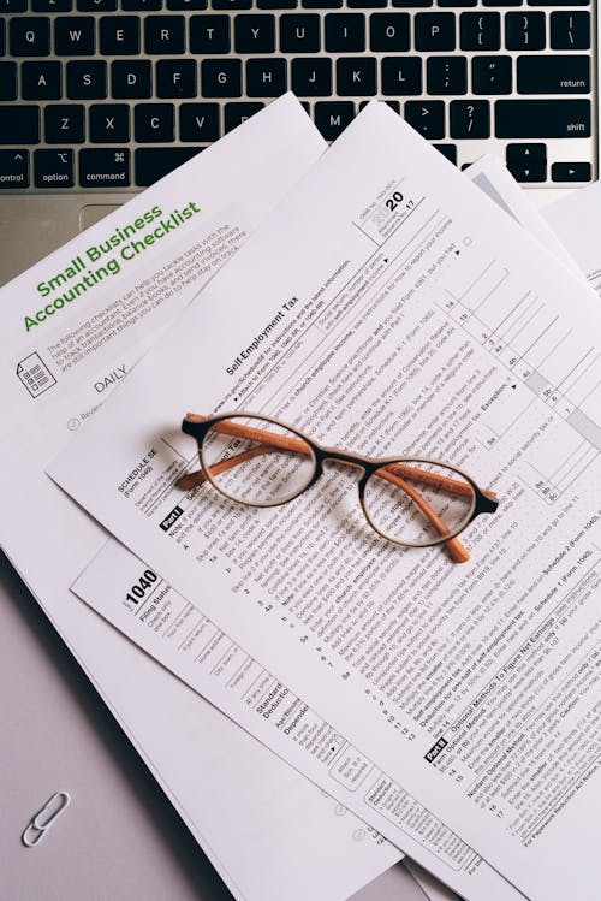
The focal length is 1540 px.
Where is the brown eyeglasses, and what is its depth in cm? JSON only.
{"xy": [301, 463], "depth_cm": 64.4}
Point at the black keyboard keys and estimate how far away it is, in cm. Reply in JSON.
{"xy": [542, 118], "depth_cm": 66.7}
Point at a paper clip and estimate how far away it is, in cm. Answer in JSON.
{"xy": [45, 818], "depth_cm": 65.2}
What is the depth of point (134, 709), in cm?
64.6
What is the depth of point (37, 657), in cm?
65.1
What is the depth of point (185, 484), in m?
0.642
